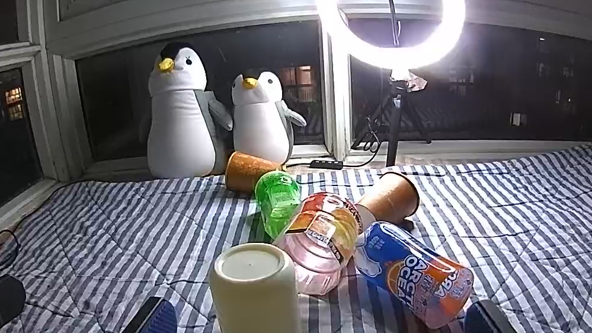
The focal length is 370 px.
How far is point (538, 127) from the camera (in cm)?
84.8
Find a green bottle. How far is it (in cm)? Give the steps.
Pixel: (275, 191)
Endpoints: (259, 208), (300, 196)
Size in the image = √((300 - 259)² + (208 - 196)²) = 43 px
Actual size ≈ 6.1 cm
Distance = focal length · actual size / size in the image = 370 · 6.1 / 43 = 52.5 cm
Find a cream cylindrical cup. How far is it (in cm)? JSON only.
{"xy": [252, 282], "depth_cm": 27.0}
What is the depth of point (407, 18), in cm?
68.7
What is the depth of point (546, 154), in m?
0.71
